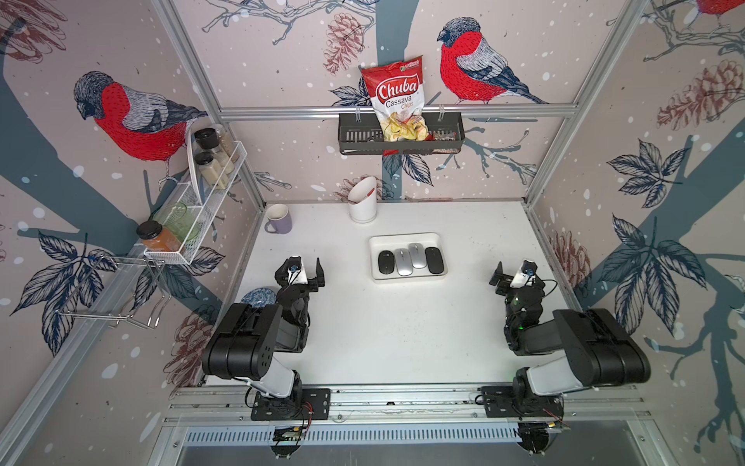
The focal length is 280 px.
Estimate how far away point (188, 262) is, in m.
0.654
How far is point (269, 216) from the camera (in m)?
1.068
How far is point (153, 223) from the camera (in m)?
0.608
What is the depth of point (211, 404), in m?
0.759
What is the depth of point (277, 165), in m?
1.121
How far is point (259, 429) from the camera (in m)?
0.715
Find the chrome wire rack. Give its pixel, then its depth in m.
(156, 324), 0.620 m
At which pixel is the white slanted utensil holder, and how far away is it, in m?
(362, 200), 1.055 m
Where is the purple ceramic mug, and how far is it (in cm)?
(279, 219), 103.6 cm
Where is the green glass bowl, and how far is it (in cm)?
(174, 216), 71.5 cm
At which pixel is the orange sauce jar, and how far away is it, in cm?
(154, 235), 59.6 cm
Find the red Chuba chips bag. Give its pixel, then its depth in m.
(396, 92), 0.809 m
